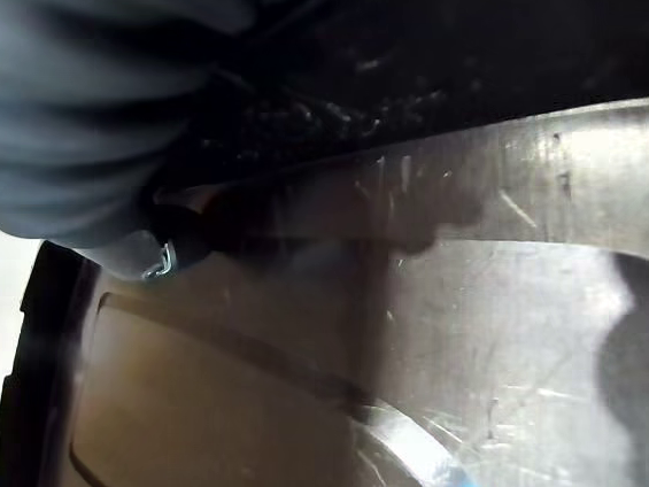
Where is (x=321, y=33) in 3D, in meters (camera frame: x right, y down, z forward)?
(-0.001, -0.036, 0.065)

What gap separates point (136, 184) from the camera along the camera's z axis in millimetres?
77

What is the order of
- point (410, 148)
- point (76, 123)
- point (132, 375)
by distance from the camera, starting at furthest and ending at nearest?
point (132, 375)
point (410, 148)
point (76, 123)

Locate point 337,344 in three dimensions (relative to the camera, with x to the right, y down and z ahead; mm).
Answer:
(3, 25, 91)

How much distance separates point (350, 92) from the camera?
0.077m

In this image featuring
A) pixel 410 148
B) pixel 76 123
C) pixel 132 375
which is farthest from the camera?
pixel 132 375

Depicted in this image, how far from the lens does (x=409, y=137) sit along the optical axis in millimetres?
85

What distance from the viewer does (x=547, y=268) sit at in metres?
0.066

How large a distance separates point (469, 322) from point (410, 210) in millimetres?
27

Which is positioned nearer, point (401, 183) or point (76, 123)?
point (76, 123)

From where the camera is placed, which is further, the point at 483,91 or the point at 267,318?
the point at 267,318

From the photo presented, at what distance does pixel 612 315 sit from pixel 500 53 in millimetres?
45

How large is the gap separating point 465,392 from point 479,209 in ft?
0.117

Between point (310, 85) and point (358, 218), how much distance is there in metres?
0.033

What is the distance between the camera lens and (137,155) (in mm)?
70

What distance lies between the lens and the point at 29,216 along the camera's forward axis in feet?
0.230

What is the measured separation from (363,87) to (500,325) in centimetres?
5.3

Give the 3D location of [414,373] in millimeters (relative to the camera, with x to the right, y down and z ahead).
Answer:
(19, 28, 78)

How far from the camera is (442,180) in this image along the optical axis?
0.080 m

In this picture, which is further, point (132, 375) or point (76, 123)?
point (132, 375)

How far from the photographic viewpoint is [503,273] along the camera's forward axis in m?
0.070

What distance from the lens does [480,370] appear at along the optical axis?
0.231ft
